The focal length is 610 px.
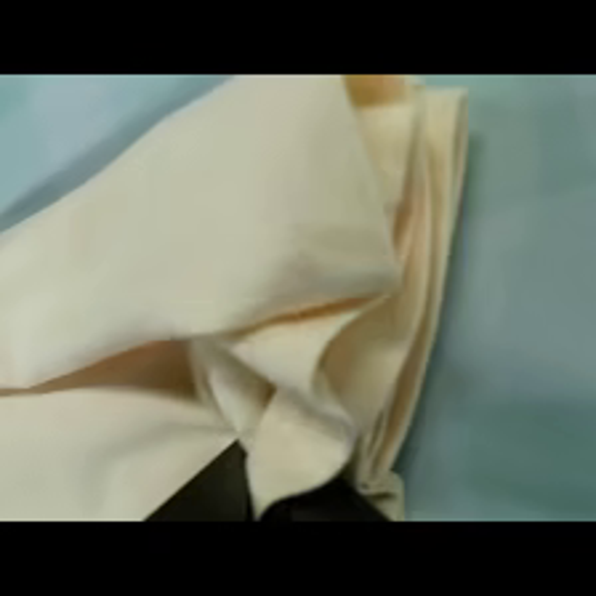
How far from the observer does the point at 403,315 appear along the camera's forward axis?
0.394 feet

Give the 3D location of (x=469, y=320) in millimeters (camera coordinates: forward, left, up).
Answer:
(118, -41, 2)

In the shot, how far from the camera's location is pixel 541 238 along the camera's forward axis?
0.11m

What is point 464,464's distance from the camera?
12.6 centimetres

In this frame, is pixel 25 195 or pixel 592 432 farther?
pixel 25 195

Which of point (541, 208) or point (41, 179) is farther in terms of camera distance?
point (41, 179)

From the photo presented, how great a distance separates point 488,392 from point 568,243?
0.03 meters

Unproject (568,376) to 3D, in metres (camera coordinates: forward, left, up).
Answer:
(0.110, -0.056, -0.008)

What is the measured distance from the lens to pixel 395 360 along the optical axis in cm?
12.1

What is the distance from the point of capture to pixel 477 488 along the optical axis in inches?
4.96

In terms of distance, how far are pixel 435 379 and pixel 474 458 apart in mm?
18

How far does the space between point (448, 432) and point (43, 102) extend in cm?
14.4

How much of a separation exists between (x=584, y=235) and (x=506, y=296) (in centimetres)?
1.7

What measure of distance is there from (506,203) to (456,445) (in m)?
0.05

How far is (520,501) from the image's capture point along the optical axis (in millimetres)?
121

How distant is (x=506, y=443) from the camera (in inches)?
4.72

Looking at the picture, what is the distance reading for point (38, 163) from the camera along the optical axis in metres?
0.19

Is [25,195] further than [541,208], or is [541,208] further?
[25,195]

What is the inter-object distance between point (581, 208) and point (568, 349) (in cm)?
2.5

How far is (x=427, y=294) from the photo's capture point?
11.9cm

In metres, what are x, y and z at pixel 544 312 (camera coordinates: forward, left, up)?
(0.110, -0.051, 0.004)
